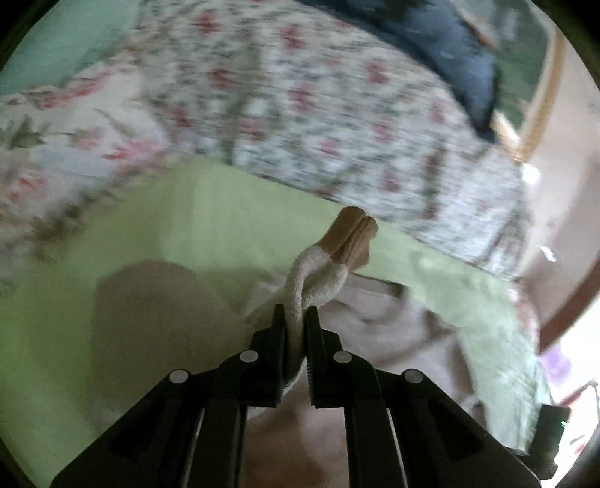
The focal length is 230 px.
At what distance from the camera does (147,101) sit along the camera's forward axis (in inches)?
11.31

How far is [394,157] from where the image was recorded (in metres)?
0.41

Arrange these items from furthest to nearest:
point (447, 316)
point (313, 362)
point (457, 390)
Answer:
point (447, 316) > point (457, 390) > point (313, 362)

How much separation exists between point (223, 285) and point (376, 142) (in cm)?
36.1

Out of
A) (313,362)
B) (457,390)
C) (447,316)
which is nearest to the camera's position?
(313,362)

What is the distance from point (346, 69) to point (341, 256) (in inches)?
14.34

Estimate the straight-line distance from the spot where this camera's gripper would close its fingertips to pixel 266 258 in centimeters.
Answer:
19.6

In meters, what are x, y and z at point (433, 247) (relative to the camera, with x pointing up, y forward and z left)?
(0.007, 0.570, -0.388)

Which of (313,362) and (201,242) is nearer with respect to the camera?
(313,362)

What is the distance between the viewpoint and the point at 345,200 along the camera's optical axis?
482 mm

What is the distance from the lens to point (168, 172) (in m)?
0.32

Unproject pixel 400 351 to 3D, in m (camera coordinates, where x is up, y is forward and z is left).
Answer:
(-0.157, 0.306, -0.161)

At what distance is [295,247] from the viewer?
0.35 m

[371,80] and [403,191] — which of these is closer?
[371,80]

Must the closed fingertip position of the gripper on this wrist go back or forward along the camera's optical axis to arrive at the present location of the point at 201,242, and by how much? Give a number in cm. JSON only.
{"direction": "forward", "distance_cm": 15.6}

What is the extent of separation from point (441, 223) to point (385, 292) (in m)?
0.32

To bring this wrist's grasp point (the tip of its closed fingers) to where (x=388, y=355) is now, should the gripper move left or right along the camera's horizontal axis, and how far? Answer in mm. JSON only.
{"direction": "right", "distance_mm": 135}

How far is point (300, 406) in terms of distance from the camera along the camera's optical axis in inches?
7.85

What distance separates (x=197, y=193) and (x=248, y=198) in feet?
0.28

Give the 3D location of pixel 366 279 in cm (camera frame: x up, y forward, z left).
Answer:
(-4.9, 37.4, -11.8)

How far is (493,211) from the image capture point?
559mm

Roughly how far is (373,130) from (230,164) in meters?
0.28

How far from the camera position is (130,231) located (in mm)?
245

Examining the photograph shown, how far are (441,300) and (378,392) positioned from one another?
0.52m

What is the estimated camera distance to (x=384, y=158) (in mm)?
410

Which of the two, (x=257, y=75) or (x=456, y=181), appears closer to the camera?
(x=257, y=75)

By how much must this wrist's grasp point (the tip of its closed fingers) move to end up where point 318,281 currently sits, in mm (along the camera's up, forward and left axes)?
(16, 9, -14)
